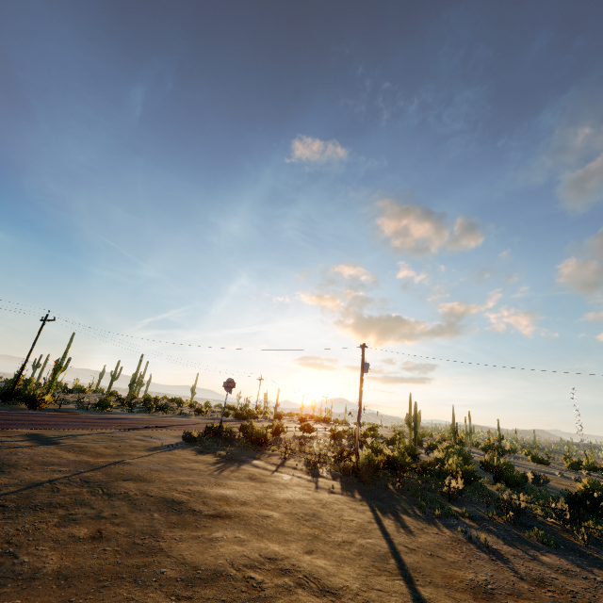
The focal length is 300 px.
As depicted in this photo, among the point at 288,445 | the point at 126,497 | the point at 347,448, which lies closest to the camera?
the point at 126,497

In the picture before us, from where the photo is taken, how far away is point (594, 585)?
8328 millimetres

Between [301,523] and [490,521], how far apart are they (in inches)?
368

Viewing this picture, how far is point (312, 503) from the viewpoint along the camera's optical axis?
1155cm

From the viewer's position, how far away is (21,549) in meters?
5.91

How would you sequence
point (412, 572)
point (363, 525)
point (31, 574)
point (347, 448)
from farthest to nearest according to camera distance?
point (347, 448)
point (363, 525)
point (412, 572)
point (31, 574)

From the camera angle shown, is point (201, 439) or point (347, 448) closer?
point (201, 439)

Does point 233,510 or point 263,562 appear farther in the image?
point 233,510

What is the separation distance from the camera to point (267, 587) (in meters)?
5.88

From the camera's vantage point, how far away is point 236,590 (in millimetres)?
5656

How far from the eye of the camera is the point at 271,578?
6.21 metres

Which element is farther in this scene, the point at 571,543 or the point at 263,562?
the point at 571,543

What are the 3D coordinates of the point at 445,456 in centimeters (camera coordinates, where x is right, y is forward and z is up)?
(1211, 2541, -1306)

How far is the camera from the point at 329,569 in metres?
6.88

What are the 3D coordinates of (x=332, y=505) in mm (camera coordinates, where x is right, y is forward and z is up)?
(1193, 11742, -7944)

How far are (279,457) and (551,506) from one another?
1480cm

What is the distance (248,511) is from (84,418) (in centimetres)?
2115

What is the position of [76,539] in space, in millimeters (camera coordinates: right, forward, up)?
(-4917, 6598, -5206)

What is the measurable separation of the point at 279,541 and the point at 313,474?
31.4ft

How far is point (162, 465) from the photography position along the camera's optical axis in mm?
13289

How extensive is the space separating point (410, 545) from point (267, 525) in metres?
4.34

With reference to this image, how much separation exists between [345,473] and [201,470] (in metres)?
8.73

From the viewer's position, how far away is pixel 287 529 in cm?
885
